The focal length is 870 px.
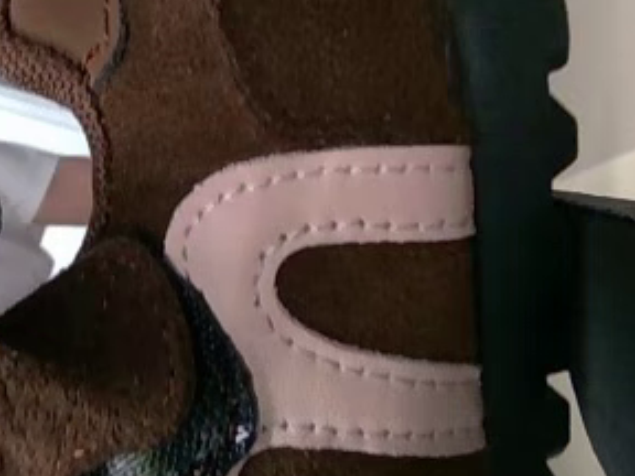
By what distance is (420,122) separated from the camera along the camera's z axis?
3.85 inches

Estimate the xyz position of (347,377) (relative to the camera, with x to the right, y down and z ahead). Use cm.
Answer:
(0.3, 1.5, 9.7)

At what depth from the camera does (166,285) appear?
0.096 metres

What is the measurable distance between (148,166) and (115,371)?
0.076 feet

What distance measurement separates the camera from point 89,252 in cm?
9.9

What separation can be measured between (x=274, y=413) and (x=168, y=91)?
0.121ft

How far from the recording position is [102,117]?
9.7 centimetres

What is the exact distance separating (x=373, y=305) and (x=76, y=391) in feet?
0.114

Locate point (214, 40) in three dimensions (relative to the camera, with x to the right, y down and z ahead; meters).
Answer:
(-0.011, -0.022, 0.094)

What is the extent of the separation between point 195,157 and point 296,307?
20 millimetres

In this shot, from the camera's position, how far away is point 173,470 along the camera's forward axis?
0.316ft

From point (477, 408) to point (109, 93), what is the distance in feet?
0.171

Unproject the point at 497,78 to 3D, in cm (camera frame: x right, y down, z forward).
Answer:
(1.8, -1.6, 9.3)

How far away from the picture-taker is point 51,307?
0.099 meters

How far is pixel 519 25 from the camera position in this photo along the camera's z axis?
0.091m

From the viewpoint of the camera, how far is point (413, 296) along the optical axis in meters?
0.098

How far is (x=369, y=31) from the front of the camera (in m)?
0.097

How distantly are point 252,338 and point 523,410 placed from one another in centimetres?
2.8
